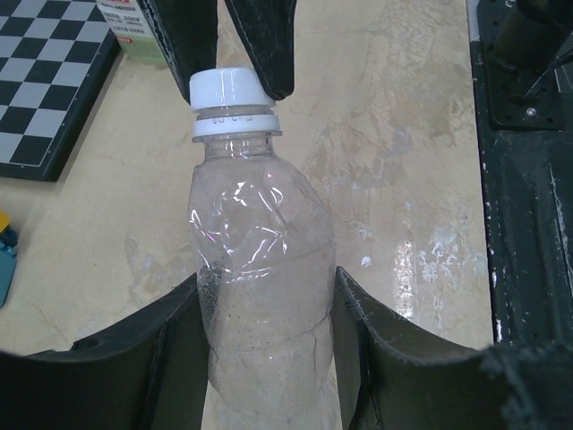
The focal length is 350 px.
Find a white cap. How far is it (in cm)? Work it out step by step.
Location: (234, 85)
Edges: (190, 90), (261, 86)
Size in pixels = √((261 − 190)² + (90 − 86)²) = 71 px
Physical size ≈ 2.4 cm
Depth = focal length × physical size / size in pixels = 350 × 2.4 / 71 = 11.8 cm
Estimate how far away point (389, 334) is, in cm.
8.0
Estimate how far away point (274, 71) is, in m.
0.113
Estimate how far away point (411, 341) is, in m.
0.074
